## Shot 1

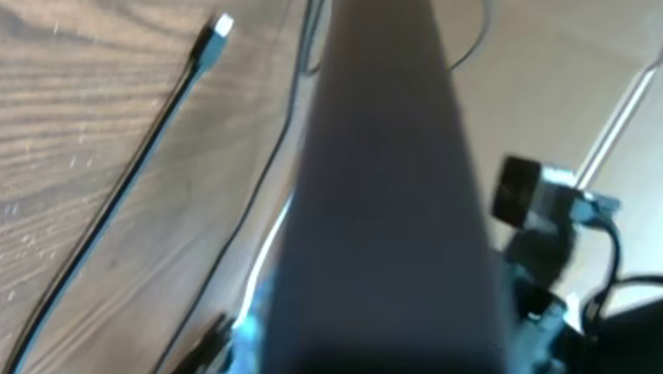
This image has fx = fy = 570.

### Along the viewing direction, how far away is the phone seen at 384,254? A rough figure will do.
Roughly 5 cm from the viewpoint.

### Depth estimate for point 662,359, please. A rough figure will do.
It's roughly 31 cm from the lens.

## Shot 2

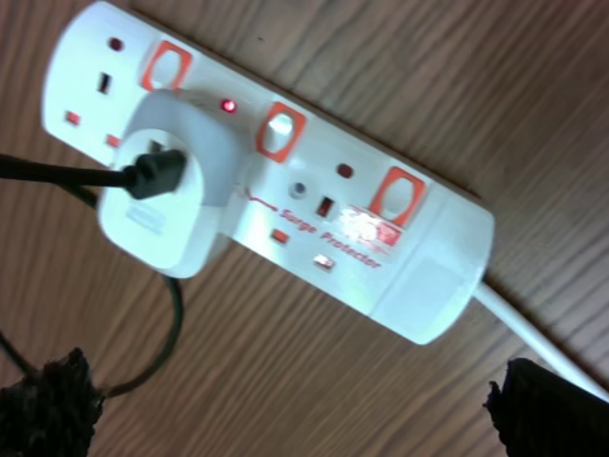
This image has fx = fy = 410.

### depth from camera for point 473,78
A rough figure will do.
About 16 cm from the camera.

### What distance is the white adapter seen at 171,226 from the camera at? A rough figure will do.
Estimated at 15 cm.

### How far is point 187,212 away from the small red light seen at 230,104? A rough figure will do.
approx 5 cm

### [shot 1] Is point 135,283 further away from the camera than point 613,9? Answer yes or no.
No.

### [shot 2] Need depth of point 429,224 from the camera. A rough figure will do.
About 16 cm from the camera.

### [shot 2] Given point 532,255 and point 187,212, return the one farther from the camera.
Point 532,255 is the farther one.

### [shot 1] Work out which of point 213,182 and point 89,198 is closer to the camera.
That would be point 89,198.

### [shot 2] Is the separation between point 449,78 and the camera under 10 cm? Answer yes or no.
No.

